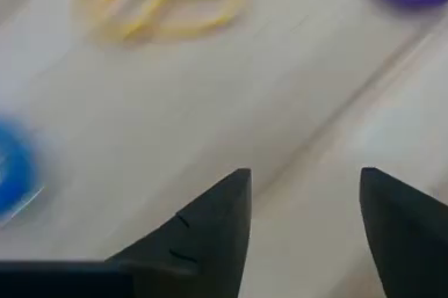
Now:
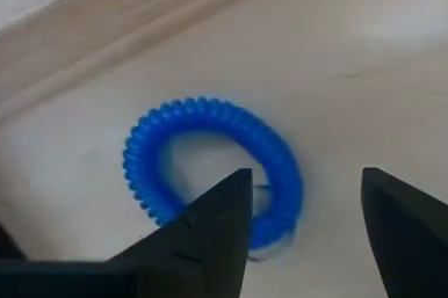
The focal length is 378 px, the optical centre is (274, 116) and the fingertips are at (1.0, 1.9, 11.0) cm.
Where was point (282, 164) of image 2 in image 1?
[10, 147]
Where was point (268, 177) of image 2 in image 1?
[4, 158]
